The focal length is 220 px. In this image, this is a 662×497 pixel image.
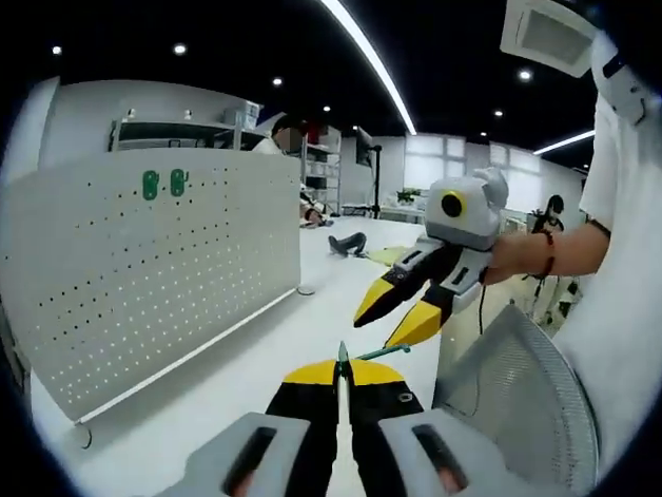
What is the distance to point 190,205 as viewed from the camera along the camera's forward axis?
12.36 inches

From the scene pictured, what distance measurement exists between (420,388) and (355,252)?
722 millimetres

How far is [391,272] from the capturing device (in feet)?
0.675

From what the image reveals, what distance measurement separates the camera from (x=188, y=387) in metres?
0.260

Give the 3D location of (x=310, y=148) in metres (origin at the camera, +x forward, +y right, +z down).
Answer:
(3.956, -0.401, -1.917)

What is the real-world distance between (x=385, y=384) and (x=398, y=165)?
6.071m

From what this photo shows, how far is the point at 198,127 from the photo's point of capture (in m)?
1.908

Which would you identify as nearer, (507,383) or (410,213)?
(507,383)

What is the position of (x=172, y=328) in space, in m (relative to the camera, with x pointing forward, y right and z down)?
(0.299, -0.280, 0.137)

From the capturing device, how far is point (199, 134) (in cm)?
219.1

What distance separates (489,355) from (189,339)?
500mm

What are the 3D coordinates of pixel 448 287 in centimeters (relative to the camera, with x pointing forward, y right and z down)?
(16.5, 9.8, 3.2)

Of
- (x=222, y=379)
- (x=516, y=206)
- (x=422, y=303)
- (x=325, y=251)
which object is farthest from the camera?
(x=516, y=206)

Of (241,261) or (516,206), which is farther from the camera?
(516,206)

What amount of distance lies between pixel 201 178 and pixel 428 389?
1.699 feet

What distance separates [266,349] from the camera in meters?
0.387

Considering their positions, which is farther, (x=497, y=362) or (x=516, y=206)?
(x=516, y=206)

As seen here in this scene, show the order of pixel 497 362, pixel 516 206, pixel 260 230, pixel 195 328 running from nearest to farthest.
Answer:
1. pixel 497 362
2. pixel 195 328
3. pixel 260 230
4. pixel 516 206

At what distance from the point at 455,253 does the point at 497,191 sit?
7.8cm

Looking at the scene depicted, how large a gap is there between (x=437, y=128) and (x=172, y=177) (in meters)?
5.973

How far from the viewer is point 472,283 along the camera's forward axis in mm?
159

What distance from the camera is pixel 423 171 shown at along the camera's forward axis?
522.4 centimetres

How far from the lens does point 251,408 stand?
250 mm
